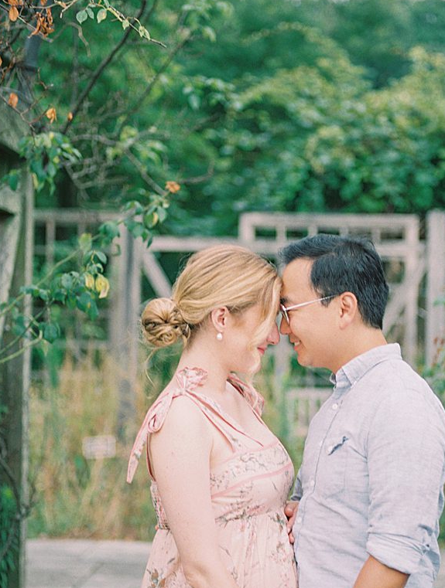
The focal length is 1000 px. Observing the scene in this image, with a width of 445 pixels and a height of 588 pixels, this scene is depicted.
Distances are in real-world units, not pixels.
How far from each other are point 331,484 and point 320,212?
6.72 meters

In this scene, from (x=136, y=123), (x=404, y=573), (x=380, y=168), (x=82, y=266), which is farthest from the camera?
(x=136, y=123)

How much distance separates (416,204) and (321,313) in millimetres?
6540

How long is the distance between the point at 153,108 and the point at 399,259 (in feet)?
13.0

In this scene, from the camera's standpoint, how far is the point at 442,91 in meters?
10.9

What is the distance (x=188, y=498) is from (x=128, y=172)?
9611mm

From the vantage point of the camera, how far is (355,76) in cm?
1288

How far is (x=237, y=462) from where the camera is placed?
77.3 inches

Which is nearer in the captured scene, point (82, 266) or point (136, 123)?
point (82, 266)

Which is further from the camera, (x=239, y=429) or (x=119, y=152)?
(x=119, y=152)

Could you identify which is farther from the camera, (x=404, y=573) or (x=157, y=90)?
(x=157, y=90)

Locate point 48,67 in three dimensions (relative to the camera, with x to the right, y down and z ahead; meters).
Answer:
(-1.38, -1.81, 8.15)

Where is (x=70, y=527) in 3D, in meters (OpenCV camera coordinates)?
(-1.02, 1.56, 6.73)

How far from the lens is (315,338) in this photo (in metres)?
2.02

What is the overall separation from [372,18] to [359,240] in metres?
17.1

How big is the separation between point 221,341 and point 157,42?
3.05 ft

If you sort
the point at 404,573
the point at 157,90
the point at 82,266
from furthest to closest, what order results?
1. the point at 157,90
2. the point at 82,266
3. the point at 404,573

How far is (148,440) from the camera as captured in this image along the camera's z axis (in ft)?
6.48

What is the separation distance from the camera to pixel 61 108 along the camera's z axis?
546cm

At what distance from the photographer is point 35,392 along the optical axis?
720cm

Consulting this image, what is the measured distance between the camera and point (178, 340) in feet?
6.88

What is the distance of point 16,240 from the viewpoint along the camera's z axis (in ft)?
12.0

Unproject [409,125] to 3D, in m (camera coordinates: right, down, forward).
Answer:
(1.58, -1.42, 8.44)
